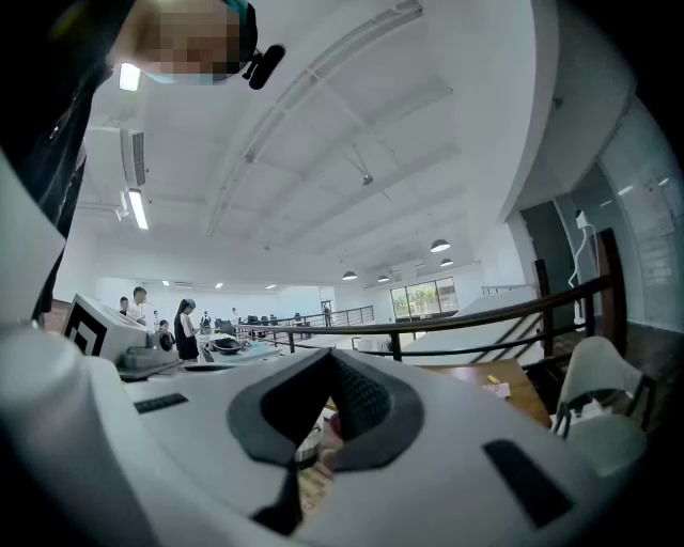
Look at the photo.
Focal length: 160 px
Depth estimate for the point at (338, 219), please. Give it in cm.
Estimated at 450.1 centimetres.
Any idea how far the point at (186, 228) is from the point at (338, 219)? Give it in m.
approx 4.013 metres
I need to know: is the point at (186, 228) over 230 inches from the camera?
no
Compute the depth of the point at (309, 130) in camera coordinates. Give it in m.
That's 1.912 metres.
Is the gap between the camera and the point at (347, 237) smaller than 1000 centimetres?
yes
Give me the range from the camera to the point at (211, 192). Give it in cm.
Roughly 240.8 centimetres.
